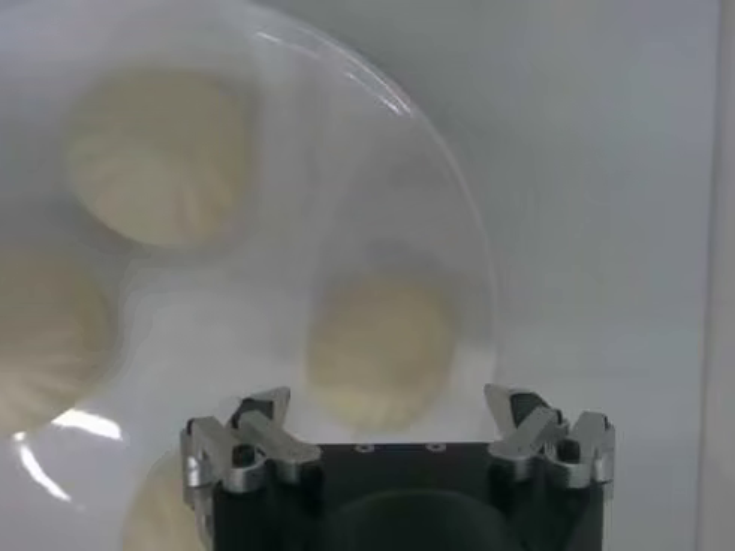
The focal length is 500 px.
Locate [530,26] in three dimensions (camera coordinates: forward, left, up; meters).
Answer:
(0.294, -0.097, 0.147)

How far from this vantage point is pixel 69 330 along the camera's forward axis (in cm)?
22.8

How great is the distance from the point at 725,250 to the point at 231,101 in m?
0.33

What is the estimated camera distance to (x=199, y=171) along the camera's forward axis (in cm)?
24.2

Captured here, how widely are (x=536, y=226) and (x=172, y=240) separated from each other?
0.21m

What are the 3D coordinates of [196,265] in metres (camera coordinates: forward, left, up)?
(0.245, 0.084, 0.005)

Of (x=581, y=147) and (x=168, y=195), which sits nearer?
(x=168, y=195)

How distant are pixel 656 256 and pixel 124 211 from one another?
319 millimetres

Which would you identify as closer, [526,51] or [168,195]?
[168,195]

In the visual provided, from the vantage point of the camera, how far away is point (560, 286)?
1.007 ft

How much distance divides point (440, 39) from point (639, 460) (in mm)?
298

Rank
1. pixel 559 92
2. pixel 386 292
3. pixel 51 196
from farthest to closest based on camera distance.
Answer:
1. pixel 559 92
2. pixel 386 292
3. pixel 51 196

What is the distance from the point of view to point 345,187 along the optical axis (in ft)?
0.86

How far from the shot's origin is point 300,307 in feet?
0.85

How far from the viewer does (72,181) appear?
0.23m

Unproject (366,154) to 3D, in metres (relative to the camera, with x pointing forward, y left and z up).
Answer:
(0.260, 0.001, 0.063)

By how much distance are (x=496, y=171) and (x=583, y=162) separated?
0.06 meters

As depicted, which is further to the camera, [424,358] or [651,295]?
[651,295]

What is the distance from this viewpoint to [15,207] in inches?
8.67

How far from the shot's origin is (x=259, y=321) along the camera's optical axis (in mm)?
255

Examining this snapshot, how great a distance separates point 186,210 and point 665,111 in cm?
30.3

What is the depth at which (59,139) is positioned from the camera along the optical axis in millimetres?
223

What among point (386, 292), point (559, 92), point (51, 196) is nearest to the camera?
point (51, 196)
